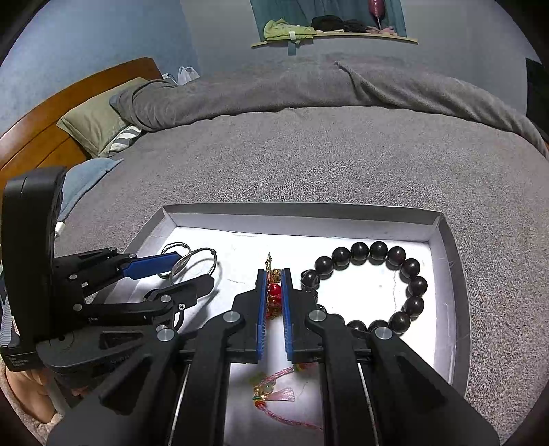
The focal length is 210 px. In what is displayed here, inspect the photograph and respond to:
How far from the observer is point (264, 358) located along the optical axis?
120mm

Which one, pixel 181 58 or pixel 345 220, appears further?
pixel 181 58

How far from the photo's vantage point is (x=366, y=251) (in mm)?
148

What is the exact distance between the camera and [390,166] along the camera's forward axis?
241 mm

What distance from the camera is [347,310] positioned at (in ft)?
0.424

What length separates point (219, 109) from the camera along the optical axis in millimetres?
615

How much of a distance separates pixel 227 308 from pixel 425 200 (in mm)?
223

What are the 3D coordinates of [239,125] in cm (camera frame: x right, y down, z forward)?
(-8.5, -25.8, 50.1)

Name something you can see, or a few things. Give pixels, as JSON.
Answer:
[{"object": "black bead bracelet", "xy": [408, 268]}, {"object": "pink tasselled cord bracelet", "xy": [282, 394]}, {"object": "wooden headboard", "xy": [51, 120]}]

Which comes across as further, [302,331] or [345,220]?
[345,220]

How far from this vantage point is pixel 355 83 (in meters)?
0.430

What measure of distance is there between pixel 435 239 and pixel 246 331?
151 mm

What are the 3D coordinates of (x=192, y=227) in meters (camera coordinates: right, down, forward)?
(-0.095, 0.004, 0.241)

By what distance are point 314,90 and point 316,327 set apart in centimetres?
59.0

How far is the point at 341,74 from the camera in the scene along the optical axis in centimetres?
45.1

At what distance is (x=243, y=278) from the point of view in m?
0.173

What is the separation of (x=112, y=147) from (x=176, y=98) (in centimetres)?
38.8

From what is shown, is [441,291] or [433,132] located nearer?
[441,291]
